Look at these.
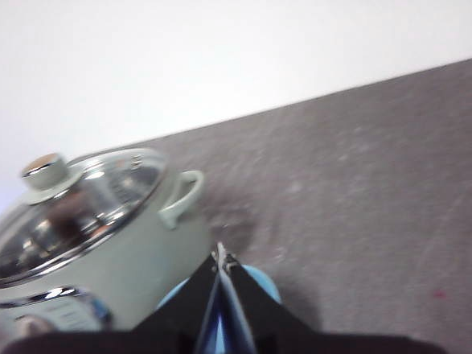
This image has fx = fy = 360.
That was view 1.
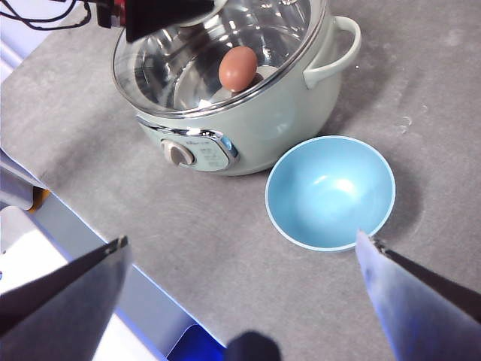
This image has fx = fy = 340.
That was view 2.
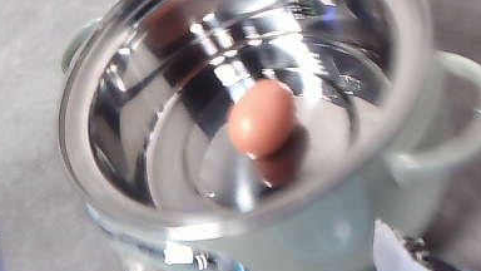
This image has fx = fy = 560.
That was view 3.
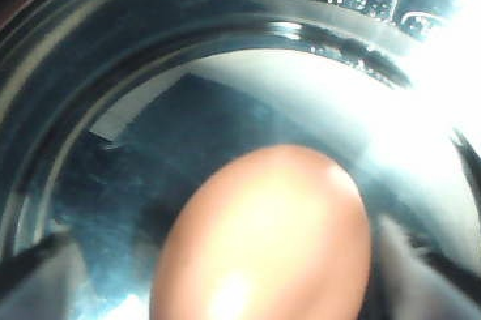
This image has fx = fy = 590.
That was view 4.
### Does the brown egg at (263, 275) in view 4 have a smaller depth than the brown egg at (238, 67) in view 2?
Yes

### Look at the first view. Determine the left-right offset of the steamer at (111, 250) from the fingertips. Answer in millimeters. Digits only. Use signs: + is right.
-96

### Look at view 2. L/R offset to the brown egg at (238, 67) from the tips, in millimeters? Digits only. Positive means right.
-8

